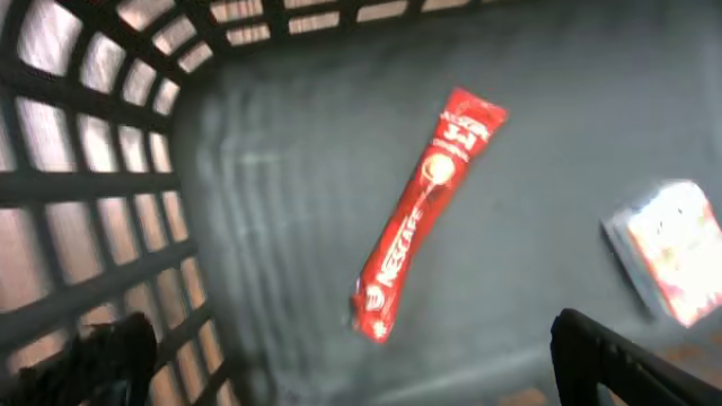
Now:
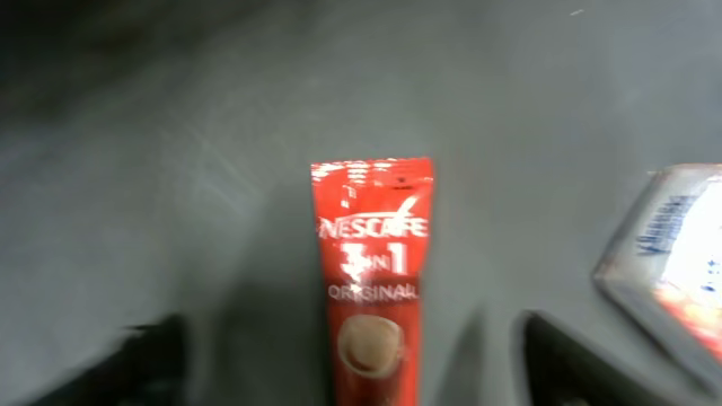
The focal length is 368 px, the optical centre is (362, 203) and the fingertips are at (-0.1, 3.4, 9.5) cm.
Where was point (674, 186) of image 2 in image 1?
[660, 189]
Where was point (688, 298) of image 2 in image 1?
[645, 234]
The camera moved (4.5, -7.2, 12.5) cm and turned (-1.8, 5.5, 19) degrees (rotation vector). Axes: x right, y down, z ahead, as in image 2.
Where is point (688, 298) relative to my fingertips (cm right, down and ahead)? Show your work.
Same point in image 1: (645, 234)
Lens distortion: small
With the camera's turn undone = (645, 234) rotated by (1.8, -5.5, -19) degrees = (587, 139)
Parallax in y = 139 - 298 = -159 px
Pixels from centre = 139 - 203 = -64 px
Depth = (focal length × move down - pixels from centre × move ahead) / parallax = (368 × (-7.2) - (-64) × 12.5) / (-159) = (-2649.6 - (-800)) / (-159) = -1849.6 / (-159) = 11.6 cm
Right of the camera ≈ 10.5 cm
Down from the camera ≈ 3.0 cm
Offset = (right, down, depth) - fingertips = (10.5, 3.0, 11.6) - (-0.1, 3.4, 9.5) = (10.6, -0.4, 2.1) cm
Would the fingertips close on that exact spot? no
